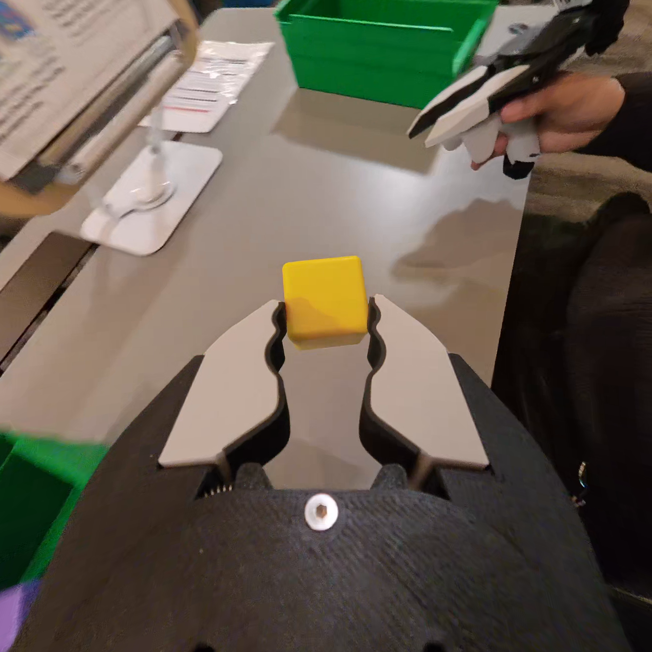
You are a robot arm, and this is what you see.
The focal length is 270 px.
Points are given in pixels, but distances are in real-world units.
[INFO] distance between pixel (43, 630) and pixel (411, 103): 60.8 cm.
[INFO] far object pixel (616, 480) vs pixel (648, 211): Pixel (648, 211).
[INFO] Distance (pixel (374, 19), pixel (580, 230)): 54.3 cm.
